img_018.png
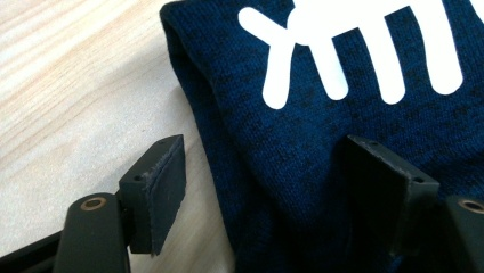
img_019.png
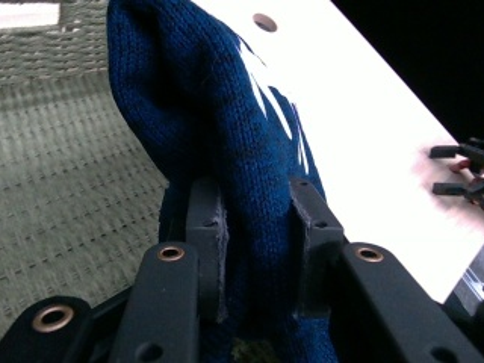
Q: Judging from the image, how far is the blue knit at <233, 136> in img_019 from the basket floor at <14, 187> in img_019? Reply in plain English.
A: ~283 mm
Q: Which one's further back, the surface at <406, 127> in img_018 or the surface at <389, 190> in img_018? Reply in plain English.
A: I think the surface at <406, 127> in img_018.
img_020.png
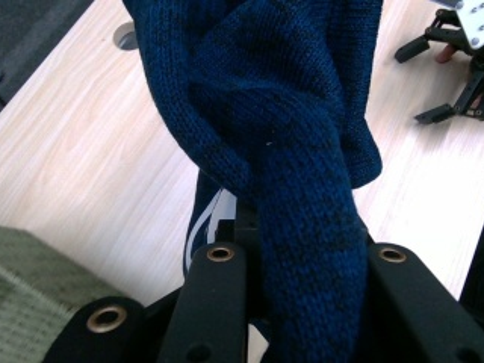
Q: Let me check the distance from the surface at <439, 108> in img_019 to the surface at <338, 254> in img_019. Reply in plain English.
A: It's about 971 mm.
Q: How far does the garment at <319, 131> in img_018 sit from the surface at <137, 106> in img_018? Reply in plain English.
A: Approximately 79 mm.
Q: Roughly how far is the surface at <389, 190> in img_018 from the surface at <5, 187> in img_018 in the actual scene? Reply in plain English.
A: 134 mm
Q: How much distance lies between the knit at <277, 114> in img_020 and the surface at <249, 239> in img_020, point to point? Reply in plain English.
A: They're about 33 mm apart.
